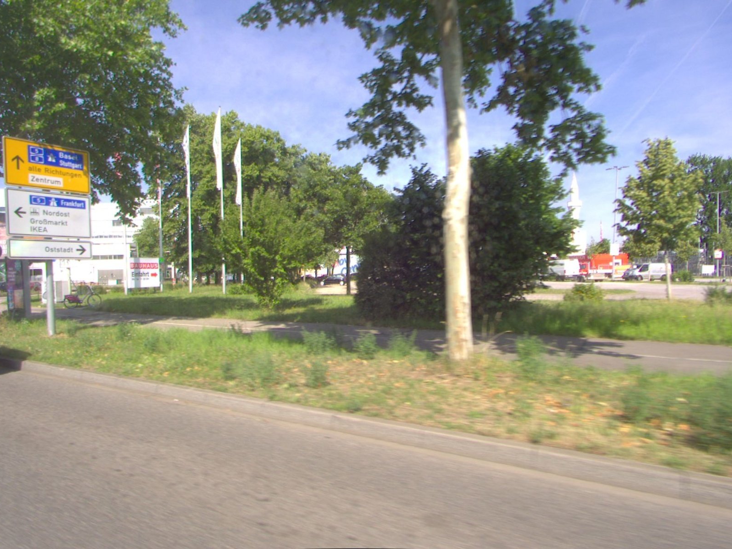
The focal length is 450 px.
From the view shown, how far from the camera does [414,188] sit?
42.8ft

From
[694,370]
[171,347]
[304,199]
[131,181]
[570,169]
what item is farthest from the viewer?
[304,199]

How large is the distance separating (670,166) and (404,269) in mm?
11156

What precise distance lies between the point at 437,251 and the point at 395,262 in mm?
1928

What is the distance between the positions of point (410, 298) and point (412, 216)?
255cm

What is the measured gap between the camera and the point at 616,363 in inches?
309

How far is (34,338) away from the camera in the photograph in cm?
1086

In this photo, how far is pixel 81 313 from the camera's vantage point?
757 inches

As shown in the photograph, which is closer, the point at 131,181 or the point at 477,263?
the point at 477,263

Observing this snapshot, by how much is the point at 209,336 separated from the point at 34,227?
6.08m

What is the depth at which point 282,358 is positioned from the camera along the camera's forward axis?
25.2 feet

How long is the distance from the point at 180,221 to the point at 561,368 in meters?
55.4

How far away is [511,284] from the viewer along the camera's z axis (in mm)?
12611

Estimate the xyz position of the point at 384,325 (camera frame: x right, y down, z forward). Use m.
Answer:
(0.55, 1.48, 13.43)

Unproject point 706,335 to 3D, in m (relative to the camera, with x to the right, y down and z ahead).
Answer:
(7.30, 1.25, 9.82)

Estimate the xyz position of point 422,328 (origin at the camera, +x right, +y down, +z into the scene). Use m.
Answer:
(1.62, 1.48, 12.77)

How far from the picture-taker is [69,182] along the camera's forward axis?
12034mm

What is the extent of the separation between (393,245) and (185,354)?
27.7 feet

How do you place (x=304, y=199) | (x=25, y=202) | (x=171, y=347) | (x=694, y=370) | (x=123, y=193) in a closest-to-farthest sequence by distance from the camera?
(x=694, y=370), (x=171, y=347), (x=25, y=202), (x=123, y=193), (x=304, y=199)

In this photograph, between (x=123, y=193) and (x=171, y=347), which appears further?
(x=123, y=193)

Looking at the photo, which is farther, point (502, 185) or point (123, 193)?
point (123, 193)

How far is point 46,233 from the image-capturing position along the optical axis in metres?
11.6

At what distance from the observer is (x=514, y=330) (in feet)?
38.1
